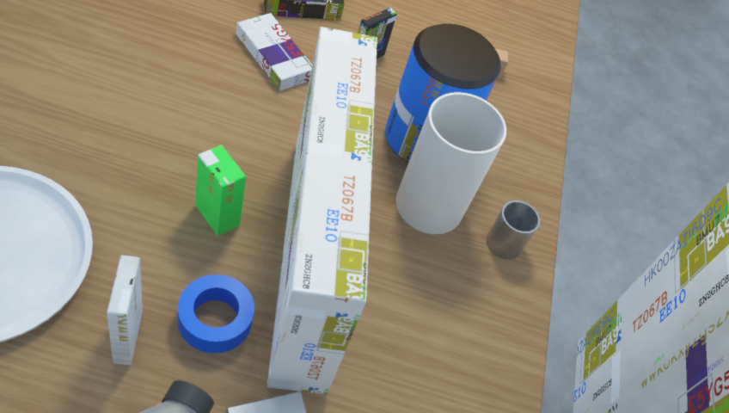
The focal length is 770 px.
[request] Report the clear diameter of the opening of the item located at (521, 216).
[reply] about 1.2 in
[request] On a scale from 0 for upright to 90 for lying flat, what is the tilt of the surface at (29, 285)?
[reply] about 90°
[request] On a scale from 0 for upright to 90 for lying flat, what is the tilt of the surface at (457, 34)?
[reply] about 90°
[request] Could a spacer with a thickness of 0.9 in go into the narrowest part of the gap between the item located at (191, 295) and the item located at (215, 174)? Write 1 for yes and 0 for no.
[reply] 1
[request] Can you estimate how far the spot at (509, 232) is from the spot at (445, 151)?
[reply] about 3.9 in
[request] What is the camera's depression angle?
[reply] about 52°
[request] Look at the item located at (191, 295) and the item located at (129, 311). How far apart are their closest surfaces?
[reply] about 1.0 in
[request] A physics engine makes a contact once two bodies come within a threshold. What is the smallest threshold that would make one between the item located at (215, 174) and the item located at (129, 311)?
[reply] about 3.3 in
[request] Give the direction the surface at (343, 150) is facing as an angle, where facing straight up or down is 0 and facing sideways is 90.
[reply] about 0°
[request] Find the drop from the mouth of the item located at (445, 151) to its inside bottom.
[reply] about 4.1 in
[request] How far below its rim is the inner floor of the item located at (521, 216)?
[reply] about 1.3 in
